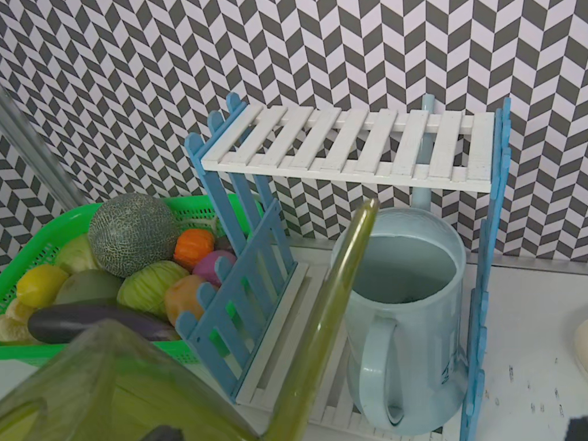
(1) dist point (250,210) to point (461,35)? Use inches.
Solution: It comes to 12.1 inches.
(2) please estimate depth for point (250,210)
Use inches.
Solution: Point (250,210) sits about 19.7 inches away.
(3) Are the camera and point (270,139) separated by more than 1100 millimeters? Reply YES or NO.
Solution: NO
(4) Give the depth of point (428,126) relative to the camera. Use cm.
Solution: It's about 34.7 centimeters away.
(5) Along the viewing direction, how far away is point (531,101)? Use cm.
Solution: Depth: 40.3 centimeters.
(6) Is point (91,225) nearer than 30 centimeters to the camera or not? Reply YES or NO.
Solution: NO
